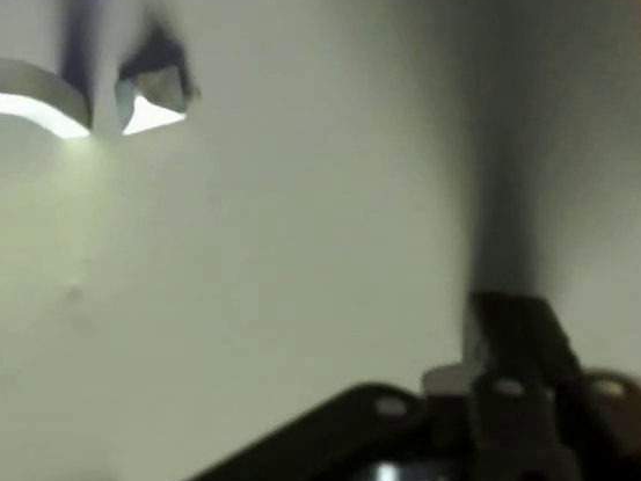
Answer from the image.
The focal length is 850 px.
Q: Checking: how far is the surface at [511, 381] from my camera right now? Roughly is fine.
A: Approx. 5 inches.
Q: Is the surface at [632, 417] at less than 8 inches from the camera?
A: Yes.
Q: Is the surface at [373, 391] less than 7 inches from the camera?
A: Yes.
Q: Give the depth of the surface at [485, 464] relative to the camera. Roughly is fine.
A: Approx. 4 inches.
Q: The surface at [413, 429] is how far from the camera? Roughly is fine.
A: Approx. 5 inches.
